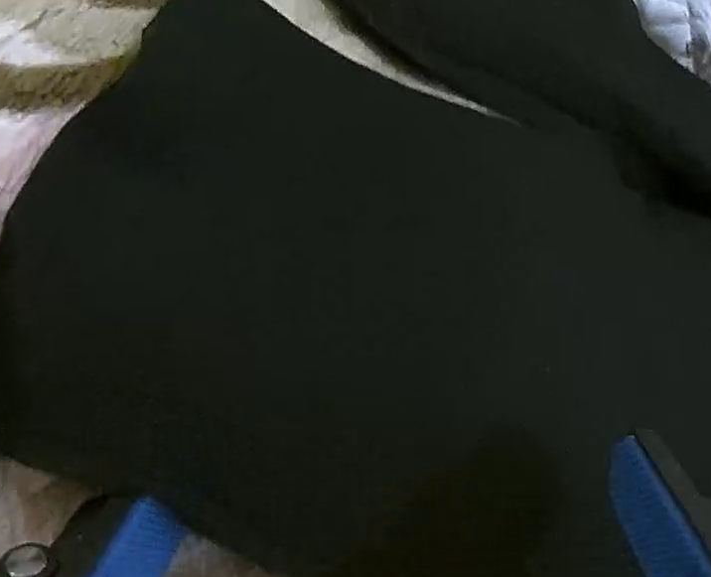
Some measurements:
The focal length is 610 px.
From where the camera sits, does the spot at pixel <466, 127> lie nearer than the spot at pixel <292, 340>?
No

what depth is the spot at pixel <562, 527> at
12.3 centimetres

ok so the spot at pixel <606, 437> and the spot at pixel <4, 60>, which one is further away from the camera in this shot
The spot at pixel <606, 437>

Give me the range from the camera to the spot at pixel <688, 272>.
20.1 centimetres

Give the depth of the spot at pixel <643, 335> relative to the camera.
16.9 centimetres

